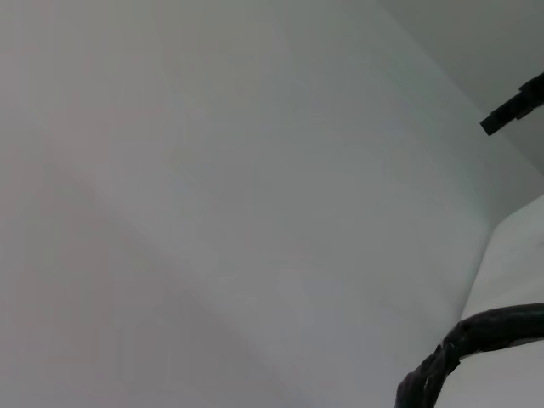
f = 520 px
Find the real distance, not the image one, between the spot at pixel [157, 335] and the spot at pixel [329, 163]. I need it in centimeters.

29.7 cm

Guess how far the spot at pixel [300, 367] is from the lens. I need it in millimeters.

456 mm

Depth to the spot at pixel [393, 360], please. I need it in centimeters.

52.1 cm

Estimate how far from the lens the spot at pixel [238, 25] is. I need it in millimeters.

617 mm

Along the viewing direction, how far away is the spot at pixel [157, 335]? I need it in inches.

15.6 in

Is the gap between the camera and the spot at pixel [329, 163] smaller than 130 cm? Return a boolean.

true

